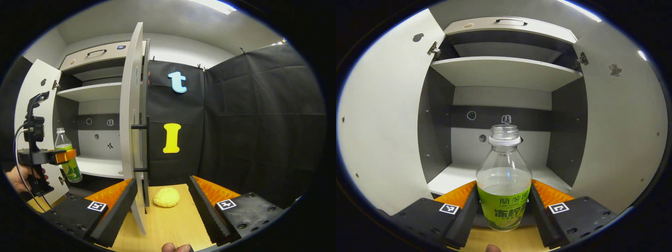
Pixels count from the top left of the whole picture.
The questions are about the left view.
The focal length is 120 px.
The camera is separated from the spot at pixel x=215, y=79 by 40 inches.
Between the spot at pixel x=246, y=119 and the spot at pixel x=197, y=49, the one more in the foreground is the spot at pixel x=246, y=119.
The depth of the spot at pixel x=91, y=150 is 25 inches.
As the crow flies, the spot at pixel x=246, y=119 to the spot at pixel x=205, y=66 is 41 inches.
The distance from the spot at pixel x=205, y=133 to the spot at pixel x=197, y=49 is 59 inches.
